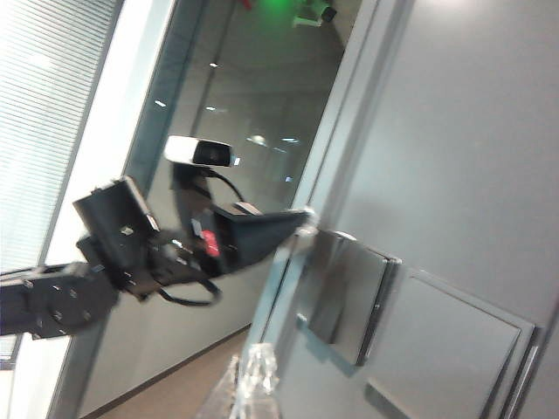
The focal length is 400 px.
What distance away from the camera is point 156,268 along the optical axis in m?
0.370

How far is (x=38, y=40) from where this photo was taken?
1.145m

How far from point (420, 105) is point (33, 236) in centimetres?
132.2

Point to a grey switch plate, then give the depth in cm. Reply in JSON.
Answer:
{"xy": [345, 292], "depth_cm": 30.9}

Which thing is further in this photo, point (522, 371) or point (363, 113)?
point (363, 113)

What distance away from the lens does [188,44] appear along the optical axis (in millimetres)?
1425

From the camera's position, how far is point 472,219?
251mm

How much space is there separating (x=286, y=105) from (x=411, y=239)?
195.6 centimetres

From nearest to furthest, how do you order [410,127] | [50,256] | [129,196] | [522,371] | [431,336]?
[522,371]
[431,336]
[410,127]
[129,196]
[50,256]

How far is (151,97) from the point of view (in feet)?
4.371

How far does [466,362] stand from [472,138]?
0.465 feet

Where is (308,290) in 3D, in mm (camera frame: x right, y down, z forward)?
(21, 72, 347)

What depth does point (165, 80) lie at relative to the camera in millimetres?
1370

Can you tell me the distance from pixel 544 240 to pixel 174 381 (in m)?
1.845

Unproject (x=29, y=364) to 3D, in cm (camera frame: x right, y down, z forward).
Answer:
(-78.7, 48.2, 122.5)

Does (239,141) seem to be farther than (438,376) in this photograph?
Yes

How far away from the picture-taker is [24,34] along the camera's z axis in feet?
3.643

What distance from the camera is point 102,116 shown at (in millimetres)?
1276
